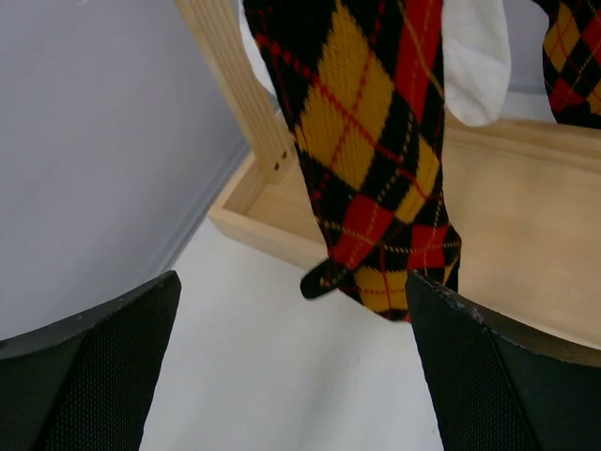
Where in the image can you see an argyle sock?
(376, 159)

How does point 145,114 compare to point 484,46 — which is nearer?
point 484,46

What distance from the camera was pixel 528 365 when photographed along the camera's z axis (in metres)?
0.072

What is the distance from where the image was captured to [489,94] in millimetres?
300

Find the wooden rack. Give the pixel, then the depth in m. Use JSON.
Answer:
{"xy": [526, 216], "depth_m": 0.384}

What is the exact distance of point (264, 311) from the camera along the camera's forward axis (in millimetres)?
412

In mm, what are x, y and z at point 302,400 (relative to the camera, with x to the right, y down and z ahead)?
(2, 165, 351)

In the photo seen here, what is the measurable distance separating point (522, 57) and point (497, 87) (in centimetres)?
24.2

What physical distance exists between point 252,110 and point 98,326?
1.165ft

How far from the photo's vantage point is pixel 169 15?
1.486ft

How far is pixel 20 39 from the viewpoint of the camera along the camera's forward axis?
0.335 m

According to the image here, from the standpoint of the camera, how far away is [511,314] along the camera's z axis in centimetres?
33.8

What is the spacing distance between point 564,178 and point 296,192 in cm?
30.7

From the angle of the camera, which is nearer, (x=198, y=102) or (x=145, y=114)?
(x=145, y=114)

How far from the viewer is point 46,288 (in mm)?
420

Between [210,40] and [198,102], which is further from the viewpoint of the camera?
[198,102]

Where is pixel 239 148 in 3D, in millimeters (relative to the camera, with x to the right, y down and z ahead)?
(-96, -127, 584)

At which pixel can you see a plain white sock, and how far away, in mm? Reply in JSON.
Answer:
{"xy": [474, 67], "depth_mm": 294}

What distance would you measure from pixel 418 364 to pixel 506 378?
28.5 cm

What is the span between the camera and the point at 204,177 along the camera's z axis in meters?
0.578
